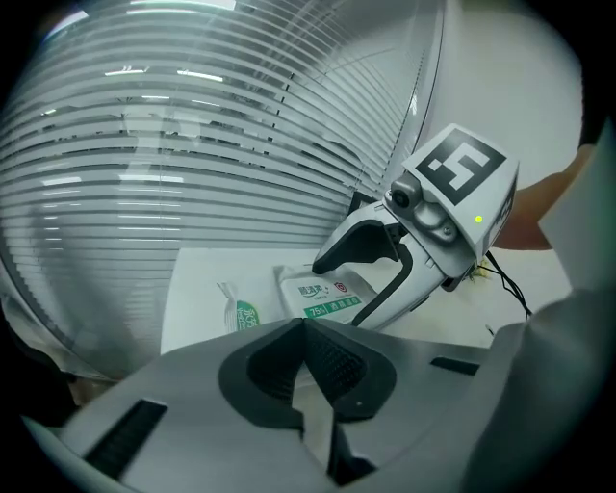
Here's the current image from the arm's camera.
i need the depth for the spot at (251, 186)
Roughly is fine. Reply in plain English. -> The spot at (251, 186) has a depth from the camera of 225 mm.
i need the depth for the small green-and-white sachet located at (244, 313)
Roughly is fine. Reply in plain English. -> The small green-and-white sachet located at (244, 313) has a depth from the camera of 113 mm.
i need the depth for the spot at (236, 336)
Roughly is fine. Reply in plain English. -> The spot at (236, 336) has a depth from the camera of 74 mm.
